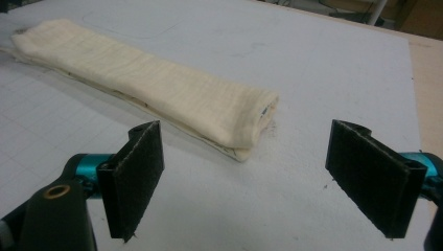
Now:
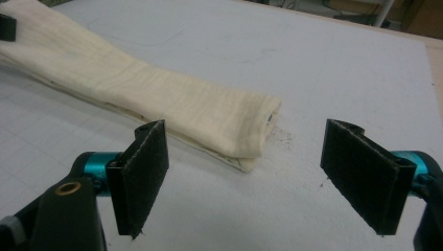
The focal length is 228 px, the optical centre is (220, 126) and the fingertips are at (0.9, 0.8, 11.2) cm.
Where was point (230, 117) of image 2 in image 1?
[228, 109]
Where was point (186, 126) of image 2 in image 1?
[186, 115]
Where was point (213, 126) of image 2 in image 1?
[212, 116]
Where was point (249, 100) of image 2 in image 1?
[247, 94]
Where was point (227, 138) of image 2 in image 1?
[223, 129]
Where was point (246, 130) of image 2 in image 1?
[241, 121]
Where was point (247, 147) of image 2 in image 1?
[241, 138]
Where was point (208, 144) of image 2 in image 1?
[205, 133]
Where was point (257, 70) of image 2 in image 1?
[247, 63]
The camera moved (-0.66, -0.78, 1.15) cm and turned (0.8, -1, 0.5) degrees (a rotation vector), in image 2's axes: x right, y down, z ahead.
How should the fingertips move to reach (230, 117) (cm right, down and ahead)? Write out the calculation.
Match in image 1: (228, 109)
Lens distortion: small
Corrected for the turn = (228, 109) rotated by (-0.8, 1, -0.5) degrees = (232, 112)
Disparity in y = 112 - 117 = -5 px, too small to triangulate
Estimated depth ≈ 20.1 cm
Right of the camera = (x - centre x) * depth / focal length = (230 - 220) * 20.1 / 228 = 0.9 cm
Down from the camera = (y - centre y) * depth / focal length = (117 - 126) * 20.1 / 228 = -0.8 cm
From the fingertips = (right, down, depth) - fingertips = (0.9, -0.8, 20.1) - (0.9, 0.8, 11.2) = (0.0, -1.6, 8.9) cm
Is that point where the fingertips would close? no
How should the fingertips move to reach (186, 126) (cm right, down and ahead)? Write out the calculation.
Match in image 1: (186, 115)
Lens distortion: small
Corrected for the turn = (186, 115) rotated by (-0.8, 1, -0.5) degrees = (190, 118)
Disparity in y = 118 - 126 = -8 px, too small to triangulate
Estimated depth ≈ 18.8 cm
Right of the camera = (x - centre x) * depth / focal length = (186 - 220) * 18.8 / 228 = -2.8 cm
Down from the camera = (y - centre y) * depth / focal length = (126 - 126) * 18.8 / 228 = 0.0 cm
From the fingertips = (right, down, depth) - fingertips = (-2.8, 0.0, 18.8) - (0.9, 0.8, 11.2) = (-3.7, -0.8, 7.6) cm
Is that point where the fingertips would close? no
